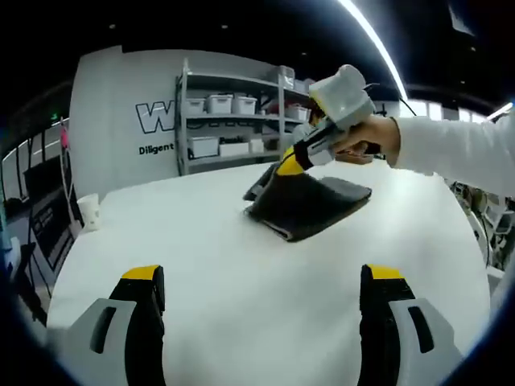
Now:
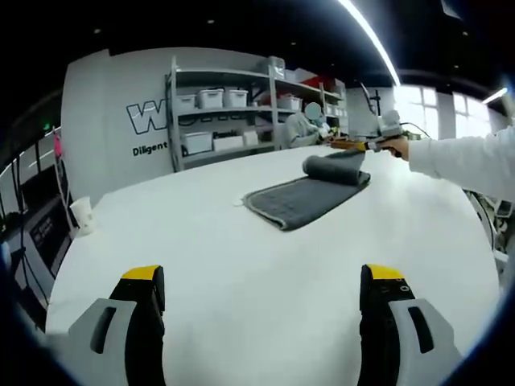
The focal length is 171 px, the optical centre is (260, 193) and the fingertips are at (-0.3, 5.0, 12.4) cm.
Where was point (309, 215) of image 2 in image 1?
[313, 227]
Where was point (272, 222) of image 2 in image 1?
[277, 232]
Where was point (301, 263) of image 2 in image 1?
[304, 273]
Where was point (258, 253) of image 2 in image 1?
[263, 262]
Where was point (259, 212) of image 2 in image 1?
[264, 222]
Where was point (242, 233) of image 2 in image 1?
[248, 241]
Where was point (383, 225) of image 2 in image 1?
[383, 240]
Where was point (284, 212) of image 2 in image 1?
[289, 223]
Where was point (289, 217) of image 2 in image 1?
[293, 228]
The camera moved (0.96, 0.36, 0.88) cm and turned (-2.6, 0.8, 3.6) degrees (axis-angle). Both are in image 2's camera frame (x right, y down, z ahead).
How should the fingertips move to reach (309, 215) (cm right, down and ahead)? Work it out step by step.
In image 1: (313, 227)
Lens distortion: small
With the camera's turn undone = (313, 227) rotated by (2.6, -0.8, -3.6) degrees = (312, 216)
Shift in x = 312 − 309 = 3 px, too small to triangulate
Estimated depth ≈ 29.2 cm
Right of the camera ≈ 8.5 cm
Down from the camera ≈ 3.9 cm
From the fingertips = (right, down, depth) − fingertips = (8.5, 3.9, 29.2) − (-0.3, 5.0, 12.4) = (8.8, -1.1, 16.8) cm
Would closing now pinch that exact spot? no
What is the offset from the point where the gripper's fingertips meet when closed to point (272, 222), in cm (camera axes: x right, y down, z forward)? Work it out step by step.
In image 1: (277, 232)
Lens distortion: small
With the camera's turn undone = (277, 232) rotated by (2.6, -0.8, -3.6) degrees = (277, 223)
Shift in x = 277 − 272 = 5 px, too small to triangulate
Estimated depth ≈ 30.0 cm
Right of the camera ≈ 2.0 cm
Down from the camera ≈ 5.2 cm
From the fingertips = (right, down, depth) − fingertips = (2.0, 5.2, 30.0) − (-0.3, 5.0, 12.4) = (2.3, 0.2, 17.6) cm
Would closing now pinch that exact spot? no
